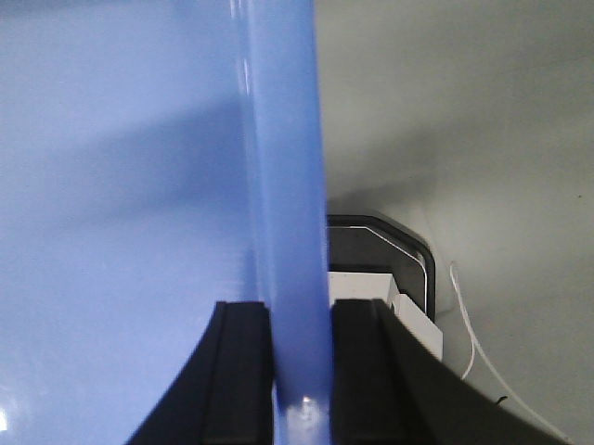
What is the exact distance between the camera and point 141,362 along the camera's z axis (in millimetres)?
168

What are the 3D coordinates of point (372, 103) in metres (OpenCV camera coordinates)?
(0.169, -0.232, 1.022)

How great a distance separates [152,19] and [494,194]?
2.847 ft

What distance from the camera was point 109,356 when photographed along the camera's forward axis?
16.5cm

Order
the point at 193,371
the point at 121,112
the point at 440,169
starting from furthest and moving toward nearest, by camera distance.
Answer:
the point at 440,169
the point at 121,112
the point at 193,371

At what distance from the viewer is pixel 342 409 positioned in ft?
0.27

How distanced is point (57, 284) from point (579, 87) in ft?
3.67

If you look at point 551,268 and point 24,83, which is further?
point 551,268

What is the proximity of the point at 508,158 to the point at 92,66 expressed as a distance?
34.88 inches

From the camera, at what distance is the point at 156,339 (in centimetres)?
16.5

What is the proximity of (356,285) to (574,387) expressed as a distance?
55.9cm

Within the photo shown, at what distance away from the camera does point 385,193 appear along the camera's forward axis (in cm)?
103.2

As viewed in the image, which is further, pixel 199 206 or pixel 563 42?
pixel 563 42

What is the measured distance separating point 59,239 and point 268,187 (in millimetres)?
86

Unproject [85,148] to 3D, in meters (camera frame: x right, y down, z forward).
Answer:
(-0.065, -0.018, 0.143)

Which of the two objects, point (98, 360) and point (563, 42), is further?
point (563, 42)

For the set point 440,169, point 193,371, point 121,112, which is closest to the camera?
point 193,371

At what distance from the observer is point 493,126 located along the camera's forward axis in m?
0.91

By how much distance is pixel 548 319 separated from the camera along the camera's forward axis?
0.98 meters

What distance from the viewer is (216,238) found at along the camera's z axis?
151 millimetres

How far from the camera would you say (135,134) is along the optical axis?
0.14 meters

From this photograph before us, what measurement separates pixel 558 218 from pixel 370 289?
0.44 meters

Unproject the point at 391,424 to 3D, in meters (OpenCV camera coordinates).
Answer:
(0.015, 0.035, 0.074)
